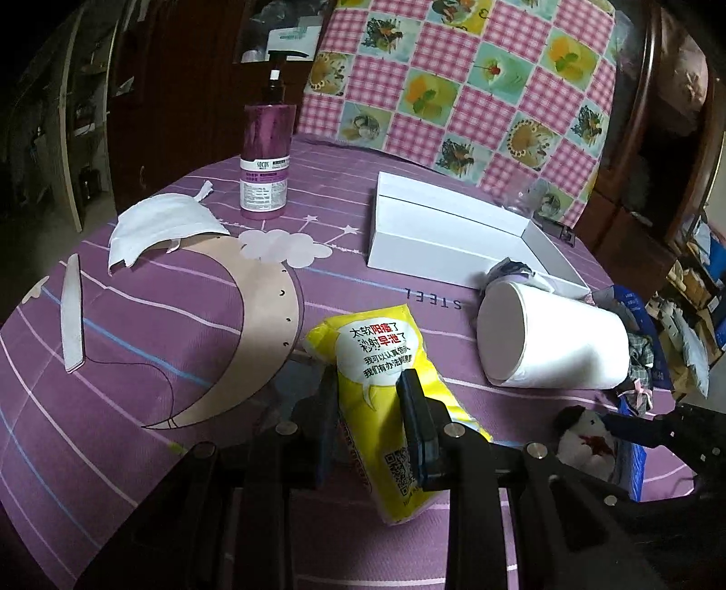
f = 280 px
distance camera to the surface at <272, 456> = 63 millimeters.
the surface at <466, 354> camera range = 201 millimeters.
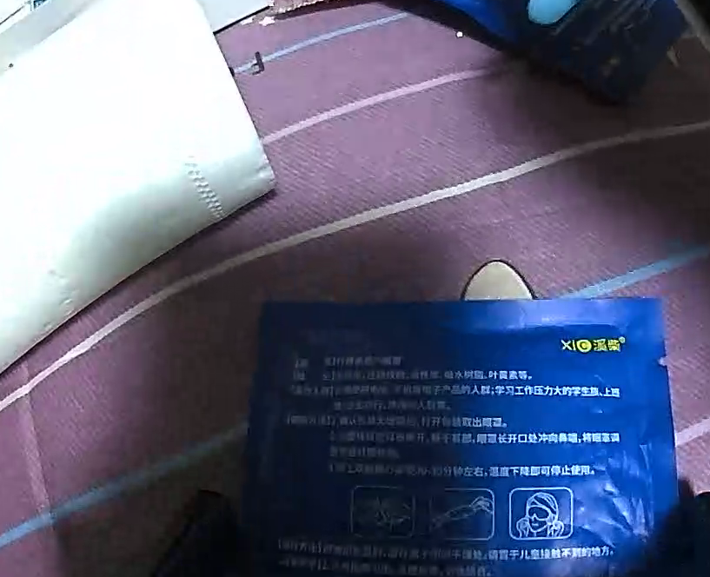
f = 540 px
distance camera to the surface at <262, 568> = 102 millimeters.
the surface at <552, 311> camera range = 118 millimeters.
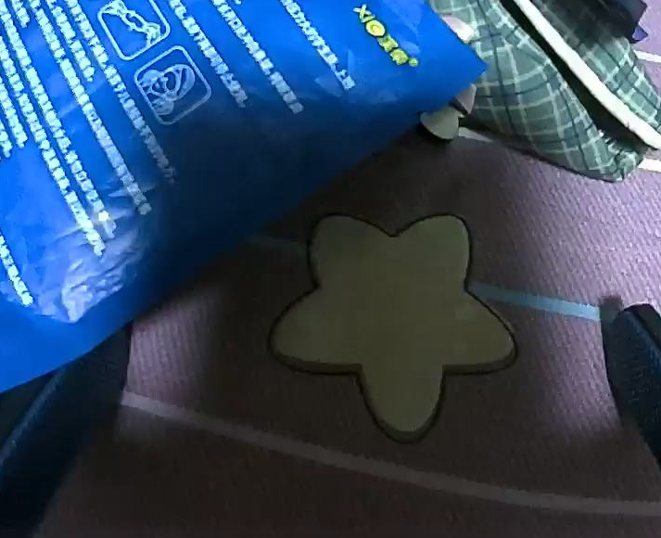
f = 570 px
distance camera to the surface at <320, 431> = 112 millimeters.
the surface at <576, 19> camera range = 106 millimeters.
